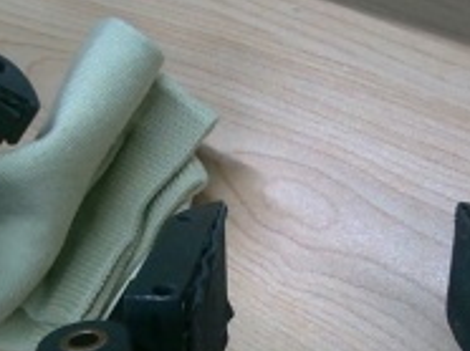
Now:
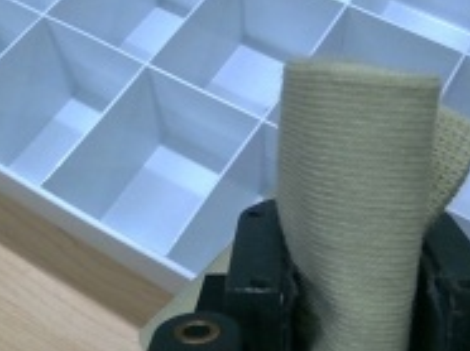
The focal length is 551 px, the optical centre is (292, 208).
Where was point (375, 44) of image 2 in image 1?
out of view
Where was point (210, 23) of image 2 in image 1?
out of view
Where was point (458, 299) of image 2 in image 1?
on the gripper
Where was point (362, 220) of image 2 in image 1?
moved
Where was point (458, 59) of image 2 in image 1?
out of view
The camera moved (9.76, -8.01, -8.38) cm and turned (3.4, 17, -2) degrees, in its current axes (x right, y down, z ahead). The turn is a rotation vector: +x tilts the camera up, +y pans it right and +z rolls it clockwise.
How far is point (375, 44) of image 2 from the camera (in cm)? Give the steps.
In image 1: out of view, so can't triangulate
Depth ≈ 27.5 cm
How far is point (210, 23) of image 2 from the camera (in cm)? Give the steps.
In image 1: out of view, so can't triangulate
Depth ≈ 28.2 cm
